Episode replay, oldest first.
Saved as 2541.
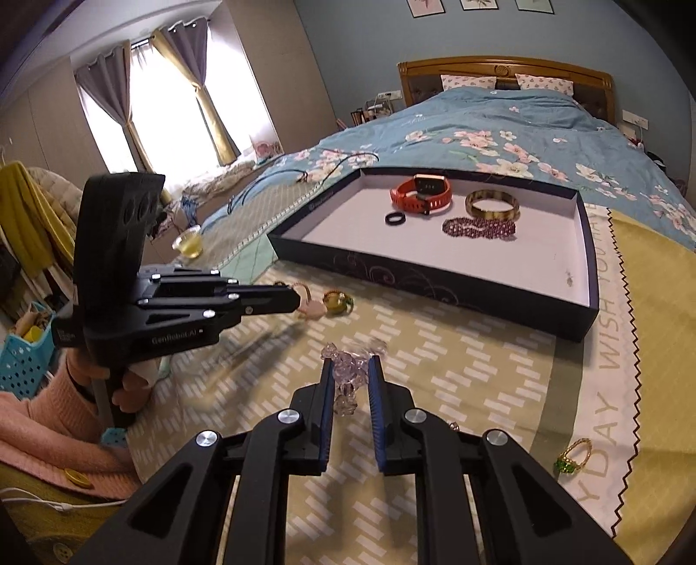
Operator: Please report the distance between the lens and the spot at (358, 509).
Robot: 104 millimeters
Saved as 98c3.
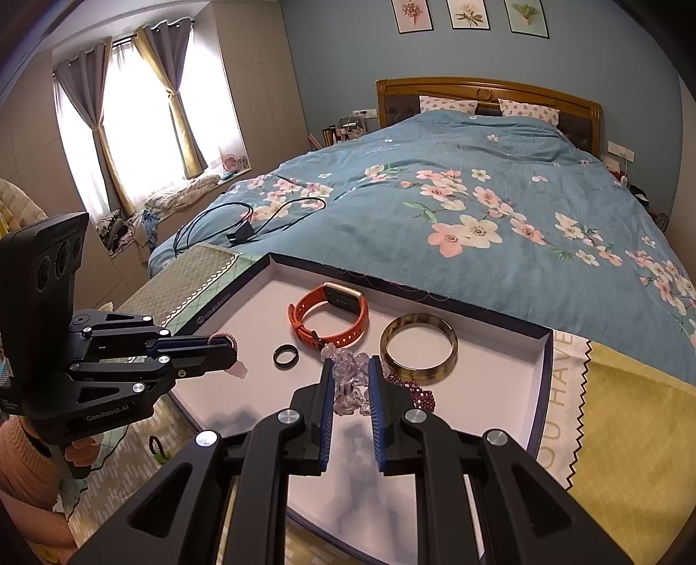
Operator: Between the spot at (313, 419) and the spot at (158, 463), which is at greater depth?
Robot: the spot at (158, 463)
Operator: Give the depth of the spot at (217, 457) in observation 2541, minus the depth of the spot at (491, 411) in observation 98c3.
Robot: -97 millimeters
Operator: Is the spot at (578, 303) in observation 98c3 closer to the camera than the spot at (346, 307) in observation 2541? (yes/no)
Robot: no
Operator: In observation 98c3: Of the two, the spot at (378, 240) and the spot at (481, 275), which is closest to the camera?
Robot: the spot at (481, 275)
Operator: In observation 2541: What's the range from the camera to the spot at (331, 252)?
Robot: 223 millimeters
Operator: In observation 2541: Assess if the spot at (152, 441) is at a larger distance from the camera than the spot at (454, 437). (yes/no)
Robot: yes
